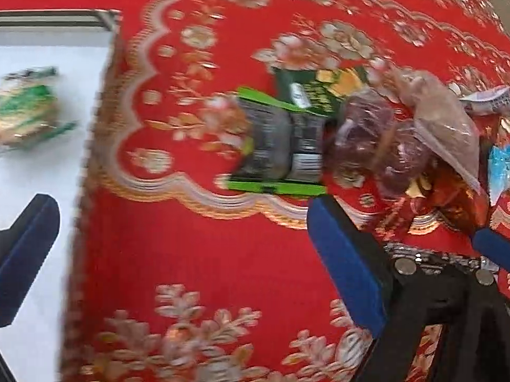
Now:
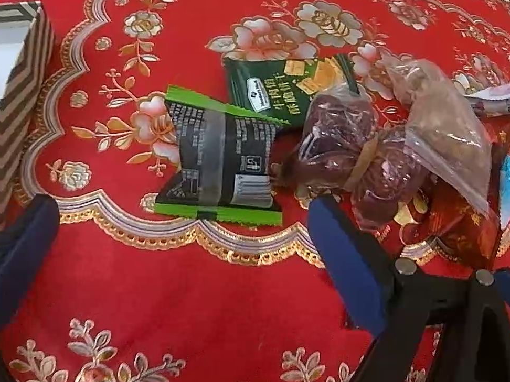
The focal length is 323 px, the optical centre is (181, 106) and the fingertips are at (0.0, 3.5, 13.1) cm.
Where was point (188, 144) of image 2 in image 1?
[261, 131]
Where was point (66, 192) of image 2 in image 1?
[150, 175]
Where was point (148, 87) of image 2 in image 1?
[211, 88]
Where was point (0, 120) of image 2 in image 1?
[99, 111]
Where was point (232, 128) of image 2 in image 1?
[290, 119]
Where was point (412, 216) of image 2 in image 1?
[420, 191]
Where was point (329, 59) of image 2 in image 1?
[349, 69]
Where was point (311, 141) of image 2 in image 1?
[347, 129]
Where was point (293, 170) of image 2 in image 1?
[331, 153]
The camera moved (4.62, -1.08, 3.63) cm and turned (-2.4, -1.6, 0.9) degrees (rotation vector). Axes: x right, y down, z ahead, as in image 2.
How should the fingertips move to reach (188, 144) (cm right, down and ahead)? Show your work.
In image 1: (261, 131)
Lens distortion: small
Without the rotation = (261, 131) rotated by (2.4, 1.6, -0.9) degrees = (271, 116)
Parallax in x = 271 − 188 = 83 px
Pixels from centre = 271 − 181 = 90 px
Depth = (focal length × move right − pixels from centre × move ahead) ÷ parallax = (323 × 4.62 − 90 × 3.63) ÷ 83 = (1492.26 − 326.7) ÷ 83 = 1165.56 ÷ 83 = 14.0 cm
Right of the camera = (x − centre x) × depth ÷ focal length = (188 − 181) × 14.0 ÷ 323 = 0.3 cm
Down from the camera = (y − centre y) × depth ÷ focal length = (144 − 106) × 14.0 ÷ 323 = 1.6 cm
From the fingertips = (right, down, depth) − fingertips = (0.3, 1.6, 14.0) − (0.0, 3.5, 13.1) = (0.3, -1.9, 0.9) cm
Would the fingertips close on that exact spot? maybe
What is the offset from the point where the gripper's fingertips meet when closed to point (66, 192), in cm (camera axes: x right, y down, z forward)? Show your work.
In image 1: (150, 175)
Lens distortion: too large to triangulate
Depth ≈ 15.5 cm
Right of the camera ≈ -6.0 cm
Down from the camera ≈ 4.5 cm
From the fingertips = (right, down, depth) − fingertips = (-6.0, 4.5, 15.5) − (0.0, 3.5, 13.1) = (-6.0, 1.0, 2.4) cm
Would the fingertips close on that exact spot? no
